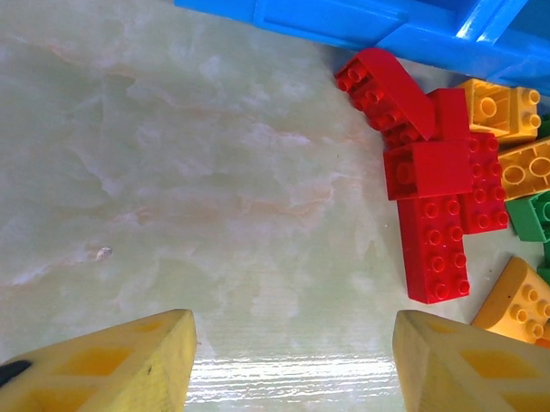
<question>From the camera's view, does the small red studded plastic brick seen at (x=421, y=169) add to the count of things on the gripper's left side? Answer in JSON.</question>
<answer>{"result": "no"}</answer>
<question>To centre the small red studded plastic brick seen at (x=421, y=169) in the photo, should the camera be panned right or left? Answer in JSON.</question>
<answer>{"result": "right"}</answer>
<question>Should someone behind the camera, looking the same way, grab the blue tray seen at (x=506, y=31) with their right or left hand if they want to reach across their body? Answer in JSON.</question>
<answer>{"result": "left"}</answer>
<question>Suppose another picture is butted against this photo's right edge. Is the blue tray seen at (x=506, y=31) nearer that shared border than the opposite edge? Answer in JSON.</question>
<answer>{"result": "yes"}</answer>
